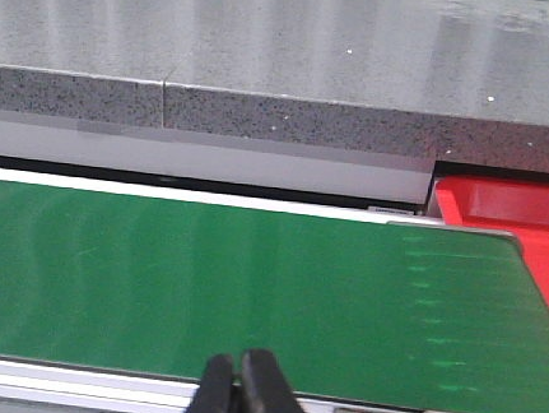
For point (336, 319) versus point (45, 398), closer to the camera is point (45, 398).
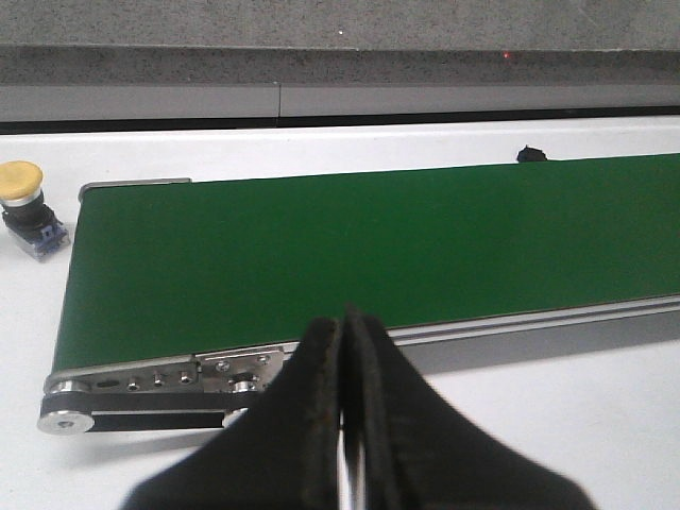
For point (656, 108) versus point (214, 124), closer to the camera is point (214, 124).
